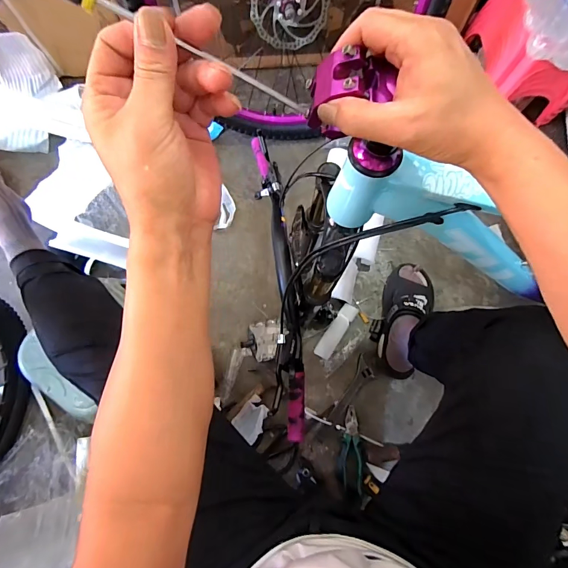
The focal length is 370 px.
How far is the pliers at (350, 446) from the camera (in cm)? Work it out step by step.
Opposite edges: (352, 405), (352, 492)
Actual span across the view: about 20.1 cm
Apparent span = 492 - 405 = 87 px
Distance = focal length * actual span / apparent span = 370 * 20.1 / 87 = 85.5 cm
